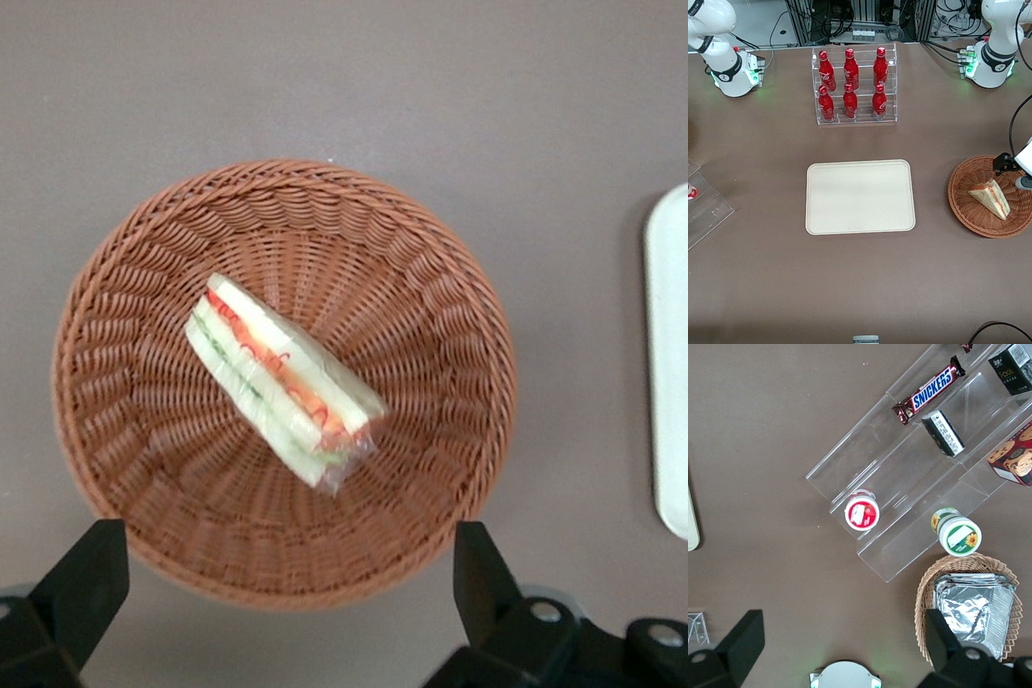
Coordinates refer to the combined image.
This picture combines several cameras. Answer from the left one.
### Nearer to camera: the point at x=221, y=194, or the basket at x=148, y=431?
point at x=221, y=194

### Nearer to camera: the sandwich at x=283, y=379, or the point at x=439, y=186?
sandwich at x=283, y=379

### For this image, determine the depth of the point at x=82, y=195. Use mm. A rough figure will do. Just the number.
379

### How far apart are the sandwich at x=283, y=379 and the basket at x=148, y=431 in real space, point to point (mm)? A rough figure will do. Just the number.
149

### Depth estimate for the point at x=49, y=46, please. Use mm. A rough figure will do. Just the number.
364

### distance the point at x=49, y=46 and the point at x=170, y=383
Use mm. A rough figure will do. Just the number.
236

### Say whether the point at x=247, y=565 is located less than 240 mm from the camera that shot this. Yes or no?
No.

